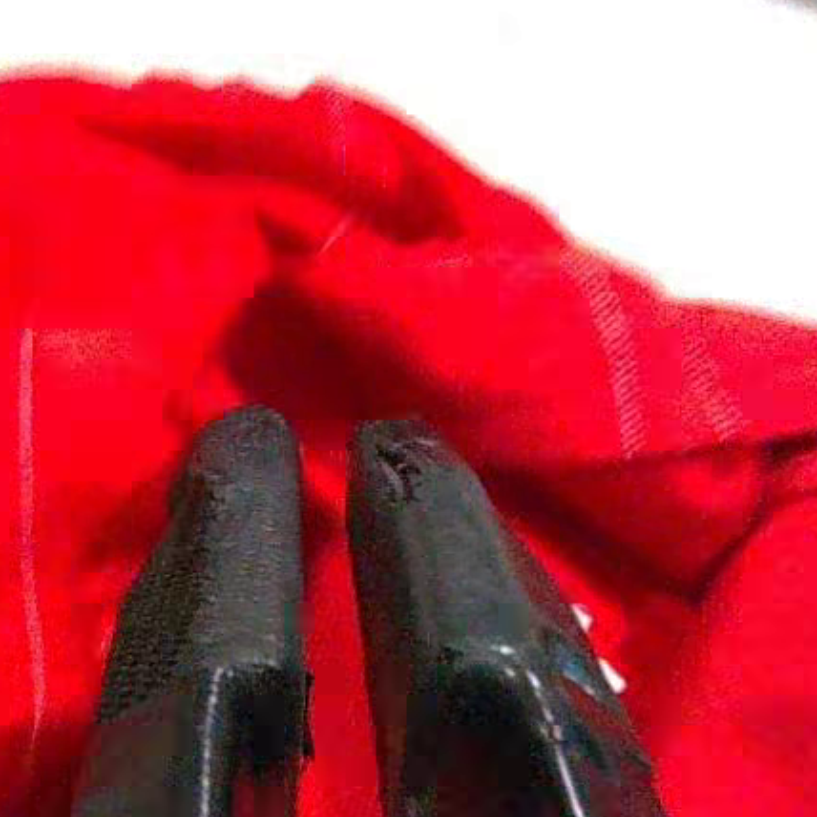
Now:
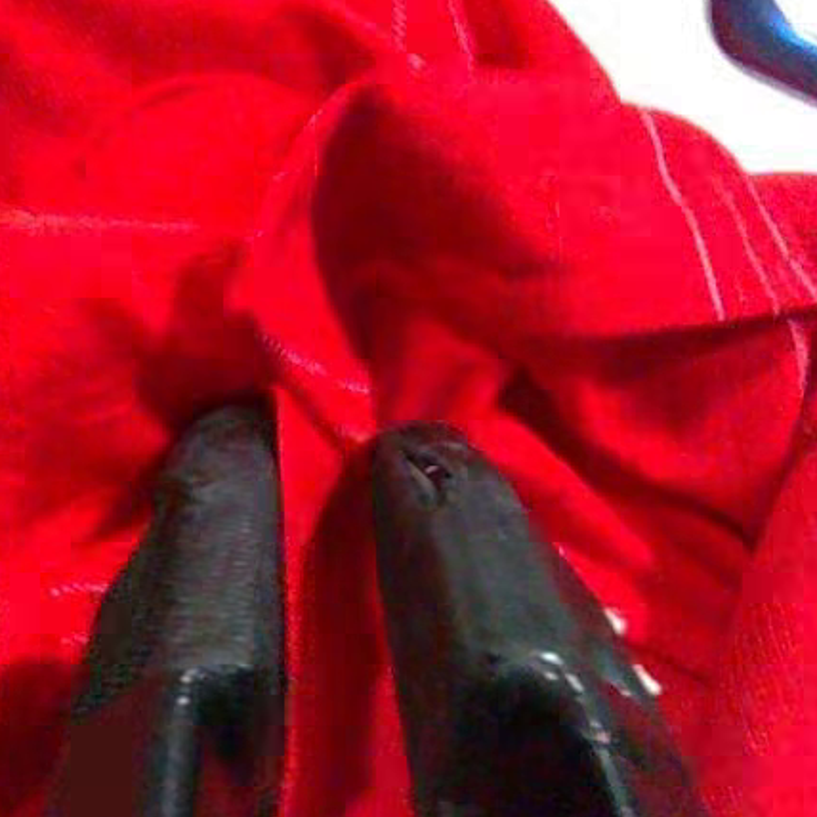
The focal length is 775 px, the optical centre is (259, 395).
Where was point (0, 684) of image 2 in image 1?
[54, 738]
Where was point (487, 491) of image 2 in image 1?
on the gripper
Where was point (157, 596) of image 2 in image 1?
on the gripper
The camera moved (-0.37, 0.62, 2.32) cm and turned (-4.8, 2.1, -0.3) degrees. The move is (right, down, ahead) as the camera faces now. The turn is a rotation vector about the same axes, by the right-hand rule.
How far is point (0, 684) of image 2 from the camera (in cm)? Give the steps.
Match in image 1: (54, 738)
Lens distortion: small
Corrected for the turn = (54, 738) rotated by (4.8, -2.1, 0.3) degrees = (29, 665)
Disparity in x = 29 - 0 = 29 px
Pixels from centre = 29 - 259 = -230 px
Depth = (focal length * move right - pixels from centre * move ahead) / disparity = (775 * (-0.37) - (-230) * 2.32) / 29 = (-286.75 - (-533.6)) / 29 = 246.85 / 29 = 8.5 cm
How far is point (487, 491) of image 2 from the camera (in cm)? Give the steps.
Match in image 1: it moves with the camera, so can't triangulate
Depth ≈ 7.4 cm
